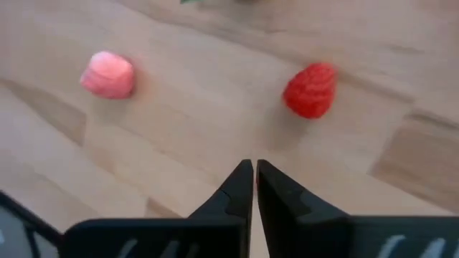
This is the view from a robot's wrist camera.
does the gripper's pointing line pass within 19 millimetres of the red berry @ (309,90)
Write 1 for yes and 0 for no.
0

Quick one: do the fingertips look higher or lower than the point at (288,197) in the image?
Higher.

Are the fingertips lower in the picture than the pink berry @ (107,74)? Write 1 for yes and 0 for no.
1.

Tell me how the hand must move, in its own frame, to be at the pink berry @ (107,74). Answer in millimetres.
Left 88 millimetres; up 38 millimetres; forward 47 millimetres.

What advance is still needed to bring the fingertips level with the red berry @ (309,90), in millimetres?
Around 9 millimetres.

